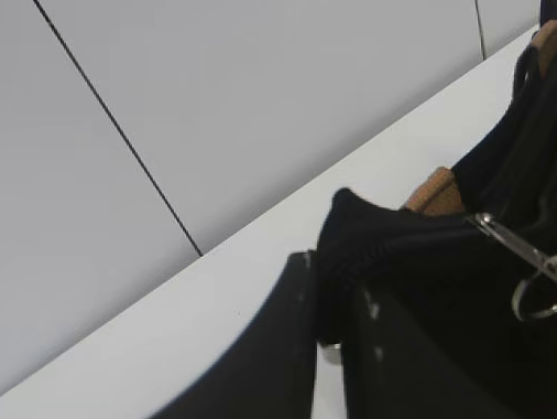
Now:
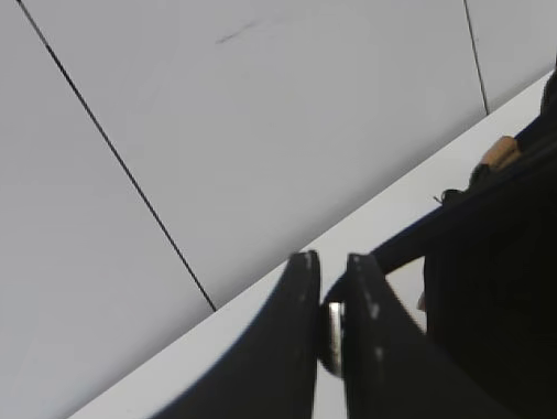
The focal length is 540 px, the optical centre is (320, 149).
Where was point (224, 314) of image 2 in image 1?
[210, 260]
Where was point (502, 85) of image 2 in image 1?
[502, 26]
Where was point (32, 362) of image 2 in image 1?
[8, 307]
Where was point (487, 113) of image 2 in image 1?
[483, 57]
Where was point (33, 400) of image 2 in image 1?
[11, 347]
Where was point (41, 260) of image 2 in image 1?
[13, 202]
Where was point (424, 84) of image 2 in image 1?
[420, 24]
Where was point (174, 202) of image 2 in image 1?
[156, 143]
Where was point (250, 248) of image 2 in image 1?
[237, 193]
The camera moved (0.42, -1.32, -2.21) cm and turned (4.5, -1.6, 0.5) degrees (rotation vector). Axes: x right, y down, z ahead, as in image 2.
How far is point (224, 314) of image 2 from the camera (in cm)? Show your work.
Match in image 1: (210, 260)
Lens distortion: small
Corrected for the turn = (210, 260) rotated by (-4.5, 1.6, -0.5) degrees = (225, 305)
Parallax in y = 305 − 314 = -9 px, too small to triangulate
Depth ≈ 45.3 cm
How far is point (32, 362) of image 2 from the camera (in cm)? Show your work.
Match in image 1: (8, 307)
Lens distortion: small
Corrected for the turn = (8, 307) rotated by (-4.5, 1.6, -0.5) degrees = (21, 354)
Parallax in x = 21 − 32 = -11 px
Pixels from centre = 21 − 320 = -299 px
Depth = (focal length × move right − pixels from centre × move ahead) ÷ parallax = (540 × 0.42 − (-299) × (-2.21)) ÷ (-11) = (226.8 − 660.79) ÷ (-11) = -433.99 ÷ (-11) = 39.5 cm
